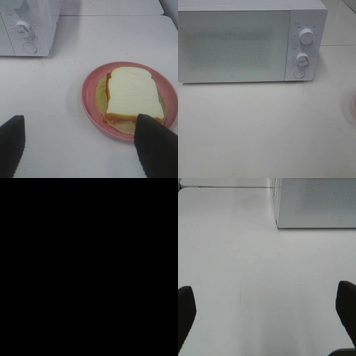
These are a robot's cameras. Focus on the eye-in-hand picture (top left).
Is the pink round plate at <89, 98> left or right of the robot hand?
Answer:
Right.
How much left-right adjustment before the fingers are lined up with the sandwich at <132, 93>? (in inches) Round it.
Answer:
Right 4 in.
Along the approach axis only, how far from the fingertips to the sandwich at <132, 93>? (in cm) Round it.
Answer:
25 cm.
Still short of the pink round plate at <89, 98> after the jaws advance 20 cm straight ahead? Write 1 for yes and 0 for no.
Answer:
1
